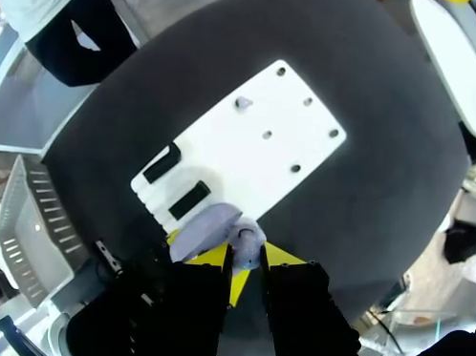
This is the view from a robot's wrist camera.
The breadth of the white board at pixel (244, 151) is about 157 mm.
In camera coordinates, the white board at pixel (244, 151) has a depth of 270 mm.
